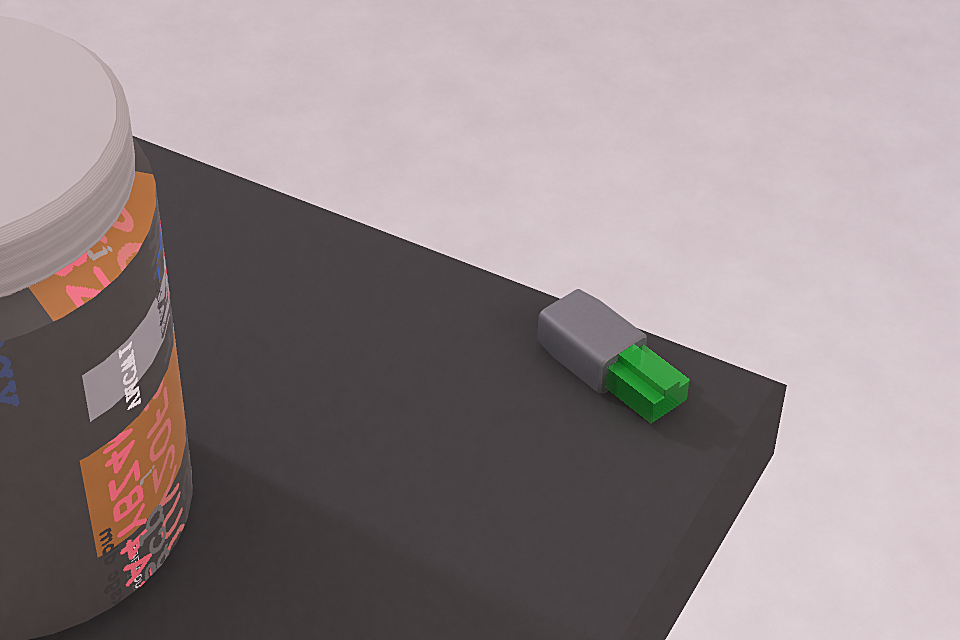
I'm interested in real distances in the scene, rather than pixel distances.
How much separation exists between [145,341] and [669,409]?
130mm

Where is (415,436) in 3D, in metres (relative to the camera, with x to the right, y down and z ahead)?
(-0.014, 0.026, 0.424)

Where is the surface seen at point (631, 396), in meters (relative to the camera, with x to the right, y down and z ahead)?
(0.034, 0.017, 0.426)

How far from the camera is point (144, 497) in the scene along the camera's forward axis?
37.2 centimetres

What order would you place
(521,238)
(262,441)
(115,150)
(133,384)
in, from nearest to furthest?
1. (115,150)
2. (133,384)
3. (262,441)
4. (521,238)

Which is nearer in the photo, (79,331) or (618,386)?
(79,331)

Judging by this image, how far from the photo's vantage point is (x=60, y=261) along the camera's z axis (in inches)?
12.70

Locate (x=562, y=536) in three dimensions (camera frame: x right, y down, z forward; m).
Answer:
(0.018, 0.046, 0.404)

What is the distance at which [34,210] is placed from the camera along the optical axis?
315 mm

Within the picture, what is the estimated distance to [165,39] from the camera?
1.89m

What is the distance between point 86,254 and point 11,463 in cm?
4.2

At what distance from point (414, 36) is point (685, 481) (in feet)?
5.02

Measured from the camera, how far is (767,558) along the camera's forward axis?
143.1cm

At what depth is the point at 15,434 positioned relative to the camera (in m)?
0.34

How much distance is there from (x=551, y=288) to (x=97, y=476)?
1.29 metres

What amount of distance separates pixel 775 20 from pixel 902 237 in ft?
1.12

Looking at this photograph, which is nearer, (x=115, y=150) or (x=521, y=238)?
(x=115, y=150)

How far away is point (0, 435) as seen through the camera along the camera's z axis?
1.099 feet

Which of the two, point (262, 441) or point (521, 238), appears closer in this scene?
point (262, 441)

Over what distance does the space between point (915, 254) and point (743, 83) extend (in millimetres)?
280

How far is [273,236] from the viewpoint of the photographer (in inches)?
18.58

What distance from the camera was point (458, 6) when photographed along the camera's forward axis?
194.6 cm

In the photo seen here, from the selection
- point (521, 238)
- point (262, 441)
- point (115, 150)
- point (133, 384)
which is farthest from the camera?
point (521, 238)
